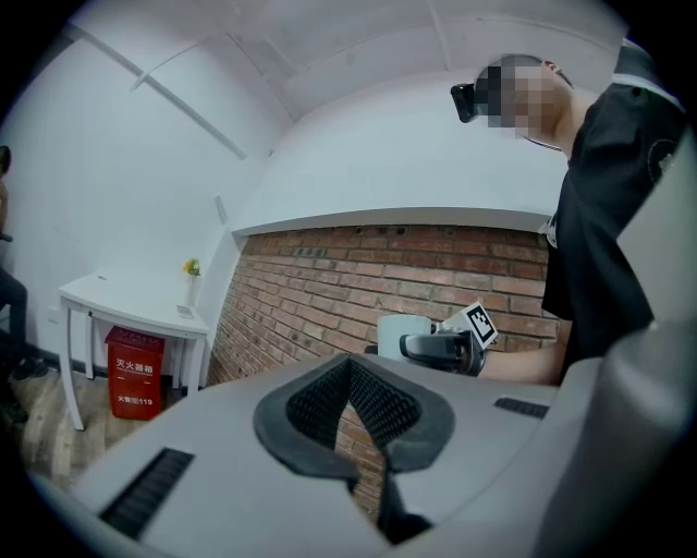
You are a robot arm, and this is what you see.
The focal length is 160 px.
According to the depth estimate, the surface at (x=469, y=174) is 402mm from the camera.
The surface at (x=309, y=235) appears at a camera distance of 836mm.
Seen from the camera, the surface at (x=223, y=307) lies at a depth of 1081mm.
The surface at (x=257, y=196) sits 1045mm from the camera.
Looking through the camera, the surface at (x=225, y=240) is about 1083mm away.
